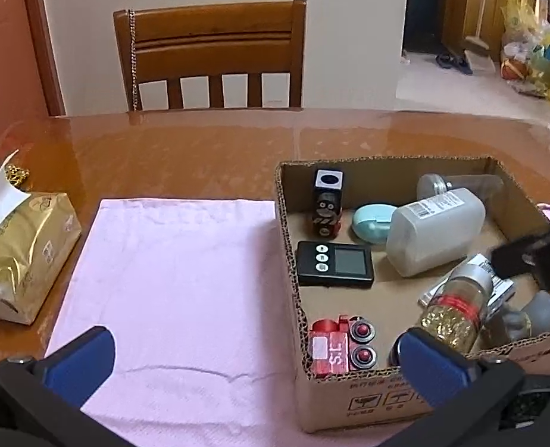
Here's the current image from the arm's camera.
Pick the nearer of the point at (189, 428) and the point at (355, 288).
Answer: the point at (189, 428)
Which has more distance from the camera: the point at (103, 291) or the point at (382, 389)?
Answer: the point at (103, 291)
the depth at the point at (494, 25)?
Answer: approximately 327.1 centimetres
